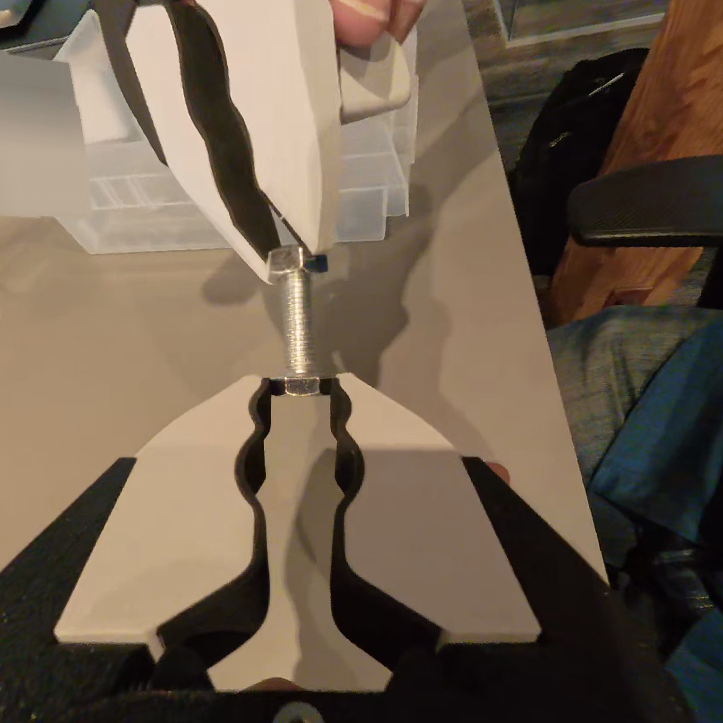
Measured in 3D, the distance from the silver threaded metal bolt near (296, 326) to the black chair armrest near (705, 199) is 0.430 m.
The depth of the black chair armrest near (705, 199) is 0.427 m.
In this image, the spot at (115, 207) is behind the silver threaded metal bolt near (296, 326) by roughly 0.218 m.
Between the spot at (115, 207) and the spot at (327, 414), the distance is 0.235 m.
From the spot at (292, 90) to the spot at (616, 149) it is 1.055 m.
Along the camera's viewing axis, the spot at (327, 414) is 0.293 m out.
